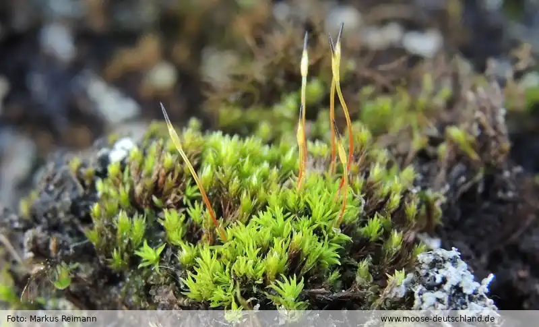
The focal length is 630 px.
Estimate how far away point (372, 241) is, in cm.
4.0
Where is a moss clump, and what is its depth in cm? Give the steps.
Position in the image: (253, 224)
Opposite edges: (91, 216), (420, 227)
Apparent span = sqrt((420 - 91)**2 + (227 - 216)**2) = 329 px
Physical span ~ 2.1 cm
Distance = focal length * physical span / apparent span = 630 * 2.1 / 329 = 4.0 cm
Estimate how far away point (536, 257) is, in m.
0.05
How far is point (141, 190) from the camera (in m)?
0.04
